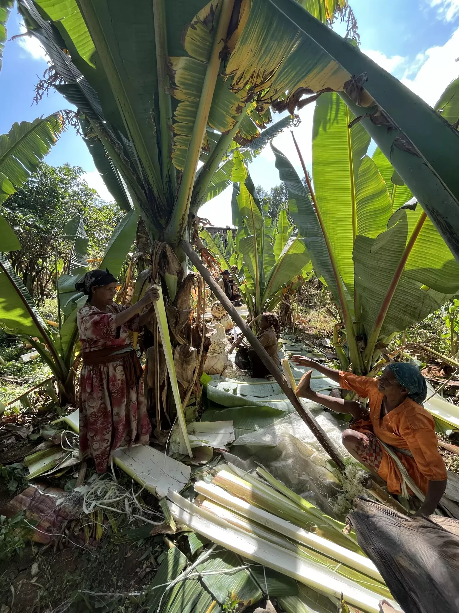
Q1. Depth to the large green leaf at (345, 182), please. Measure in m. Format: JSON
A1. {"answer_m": 2.46}

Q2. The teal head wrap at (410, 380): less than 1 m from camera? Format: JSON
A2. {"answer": false}

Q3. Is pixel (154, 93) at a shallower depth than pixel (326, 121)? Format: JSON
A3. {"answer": true}

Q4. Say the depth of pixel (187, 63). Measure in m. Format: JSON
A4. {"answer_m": 1.61}

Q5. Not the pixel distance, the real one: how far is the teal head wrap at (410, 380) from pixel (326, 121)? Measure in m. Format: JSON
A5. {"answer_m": 1.99}

